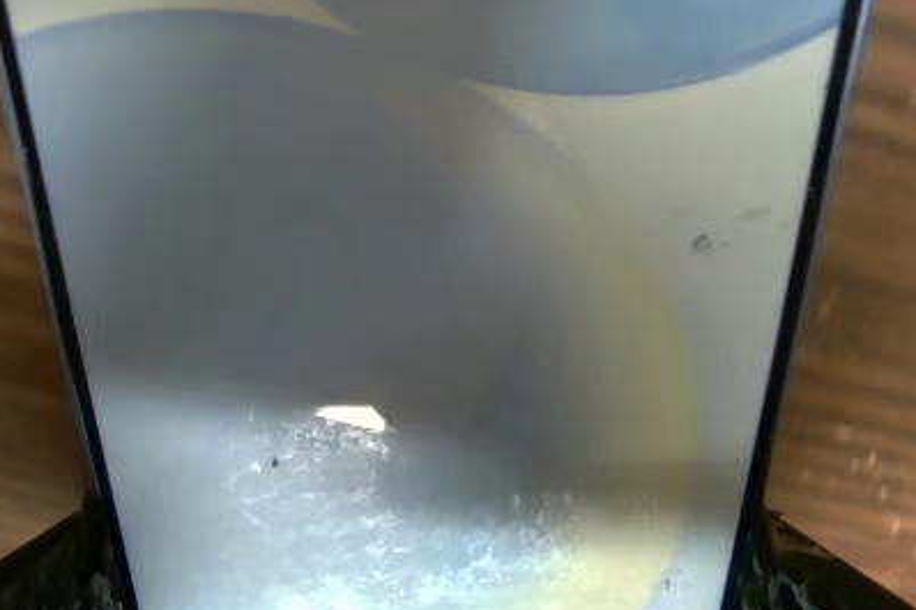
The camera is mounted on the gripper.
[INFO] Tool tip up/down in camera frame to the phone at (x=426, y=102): up
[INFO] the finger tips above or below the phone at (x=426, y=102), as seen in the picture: below
